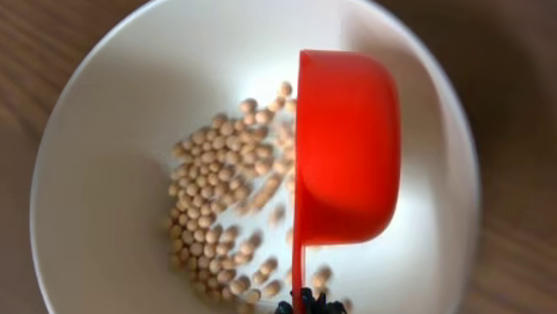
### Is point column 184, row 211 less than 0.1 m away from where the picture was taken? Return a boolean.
false

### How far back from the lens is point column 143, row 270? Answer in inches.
approx. 8.1 in

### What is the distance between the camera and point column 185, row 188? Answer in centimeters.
approx. 22.0 cm

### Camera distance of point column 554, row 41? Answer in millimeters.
approx. 232 mm

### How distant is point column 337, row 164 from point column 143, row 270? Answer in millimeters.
approx. 141 mm

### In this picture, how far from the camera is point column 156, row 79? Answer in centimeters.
approx. 19.5 cm

